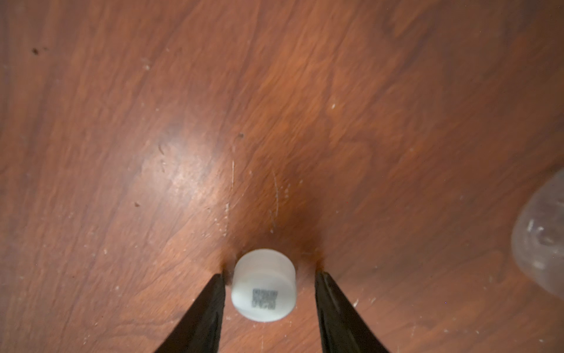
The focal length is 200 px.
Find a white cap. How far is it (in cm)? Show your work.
Position in the image: (263, 291)
Opposite edges: (232, 285), (295, 285)
Span in the image = 295 - 232 = 63 px
Real span ≈ 2.7 cm
Distance = focal length * real span / span in the image = 200 * 2.7 / 63 = 8.6 cm
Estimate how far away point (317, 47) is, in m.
0.066
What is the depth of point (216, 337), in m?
0.080
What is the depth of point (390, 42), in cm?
6.6
